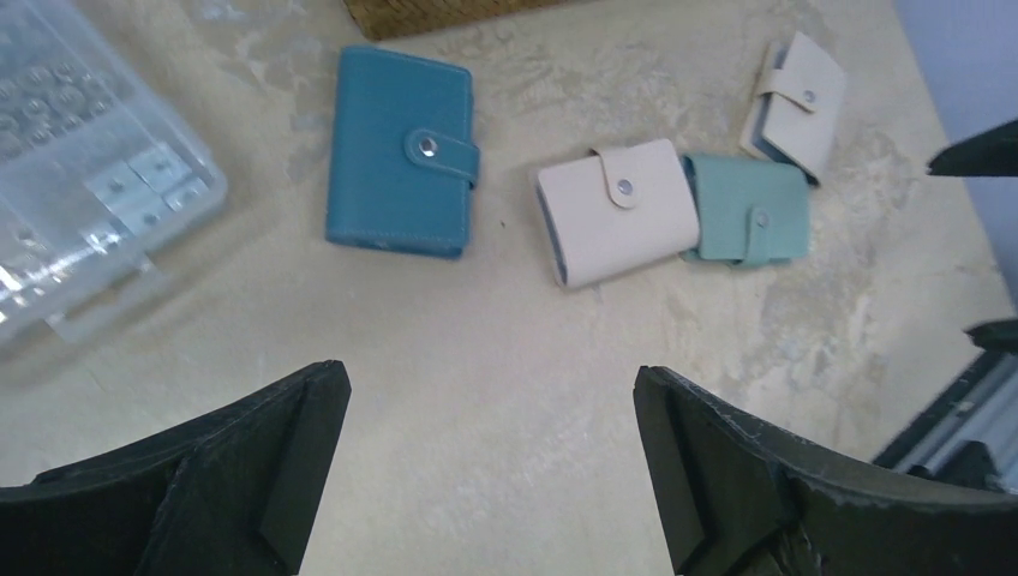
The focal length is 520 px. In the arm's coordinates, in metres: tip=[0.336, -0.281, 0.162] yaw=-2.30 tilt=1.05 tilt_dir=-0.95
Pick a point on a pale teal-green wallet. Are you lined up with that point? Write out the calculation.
Pale teal-green wallet: pixel (750, 192)
Spot straight below the gripper: (402, 377)
Error right in the picture ≈ 0.238 m
Error up in the picture ≈ 0.132 m
Picture right, in the arm's axes = (cos(yaw), sin(yaw)) = (cos(-2.30), sin(-2.30)) = (-0.666, -0.746)
Picture up, in the arm's axes = (-sin(yaw), cos(yaw)) = (0.746, -0.666)
Move = error right * picture right + error up * picture up = 0.238 * (-0.666, -0.746) + 0.132 * (0.746, -0.666) = (-0.060, -0.265) m
Target = tip + move = (0.336, -0.281) + (-0.060, -0.265) = (0.276, -0.546) m
Distance to move = sqrt((-0.060)^2 + (-0.265)^2) = 0.272 m
Lined up (within 0.02 m)? 0.272 >= 0.02, so no
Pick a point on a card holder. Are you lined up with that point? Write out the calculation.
Card holder: pixel (612, 197)
Spot straight below the gripper: (402, 377)
Error right in the picture ≈ 0.117 m
Error up in the picture ≈ 0.109 m
Picture right, in the arm's axes = (cos(yaw), sin(yaw)) = (cos(-2.30), sin(-2.30)) = (-0.666, -0.746)
Picture up, in the arm's axes = (-sin(yaw), cos(yaw)) = (0.746, -0.666)
Move = error right * picture right + error up * picture up = 0.117 * (-0.666, -0.746) + 0.109 * (0.746, -0.666) = (0.003, -0.160) m
Target = tip + move = (0.336, -0.281) + (0.003, -0.160) = (0.339, -0.441) m
Distance to move = sqrt(0.003^2 + (-0.160)^2) = 0.160 m
Lined up (within 0.02 m)? 0.160 >= 0.02, so no
